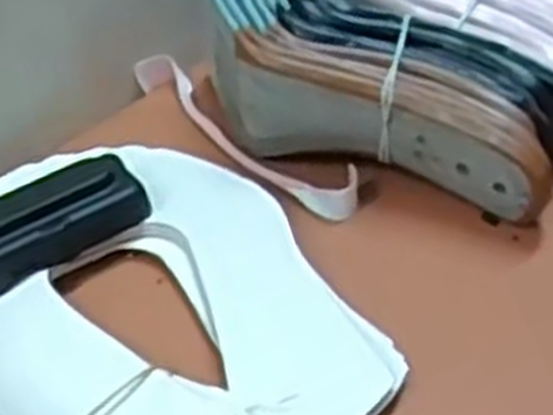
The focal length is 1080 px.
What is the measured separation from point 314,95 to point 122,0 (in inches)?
6.38

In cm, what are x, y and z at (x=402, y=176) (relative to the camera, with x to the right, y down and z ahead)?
(6.9, -1.7, 59.1)

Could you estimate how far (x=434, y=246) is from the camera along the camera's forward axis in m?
0.563

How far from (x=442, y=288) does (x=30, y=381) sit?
209 millimetres

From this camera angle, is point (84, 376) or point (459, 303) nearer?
point (84, 376)

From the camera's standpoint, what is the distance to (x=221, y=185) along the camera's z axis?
1.898 ft

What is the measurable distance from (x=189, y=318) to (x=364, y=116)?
5.39 inches

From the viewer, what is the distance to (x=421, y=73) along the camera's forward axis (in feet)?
1.869

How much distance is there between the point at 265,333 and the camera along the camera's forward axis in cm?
49.4

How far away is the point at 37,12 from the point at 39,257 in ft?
0.499

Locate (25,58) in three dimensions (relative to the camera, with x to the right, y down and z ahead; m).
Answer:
(-0.142, -0.084, 0.615)

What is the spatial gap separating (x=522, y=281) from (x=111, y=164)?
0.740ft

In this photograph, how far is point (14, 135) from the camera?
0.624 metres

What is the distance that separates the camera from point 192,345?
1.685ft

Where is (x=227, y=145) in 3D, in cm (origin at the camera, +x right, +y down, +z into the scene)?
(-2.8, -3.6, 63.5)

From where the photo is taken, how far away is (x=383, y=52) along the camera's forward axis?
573 millimetres

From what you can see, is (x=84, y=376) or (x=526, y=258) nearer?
(x=84, y=376)

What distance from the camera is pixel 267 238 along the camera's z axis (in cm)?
54.2

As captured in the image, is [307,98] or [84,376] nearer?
[84,376]

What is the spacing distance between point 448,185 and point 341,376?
0.481 ft

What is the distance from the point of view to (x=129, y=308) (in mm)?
545
